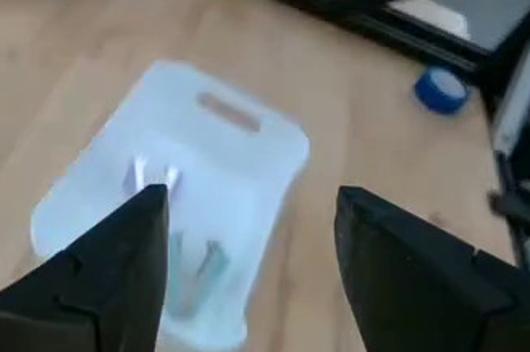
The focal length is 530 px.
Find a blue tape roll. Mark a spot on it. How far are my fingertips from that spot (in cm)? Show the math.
Where the fingertips would meet: at (248, 202), depth ≈ 11.0 cm
Blue tape roll: at (441, 91), depth ≈ 61.7 cm
Forward = object depth − fingertip depth = 61.7 − 11.0 = 50.7 cm
Right of the fingertips ≈ 27.6 cm
Down from the fingertips ≈ -4.2 cm
Total distance = √(forward² + right² + down²) = √(50.7² + 27.6² + (-4.2)²) = 57.9 cm
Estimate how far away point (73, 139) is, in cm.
44.1
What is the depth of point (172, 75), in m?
0.416
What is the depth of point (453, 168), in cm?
56.8
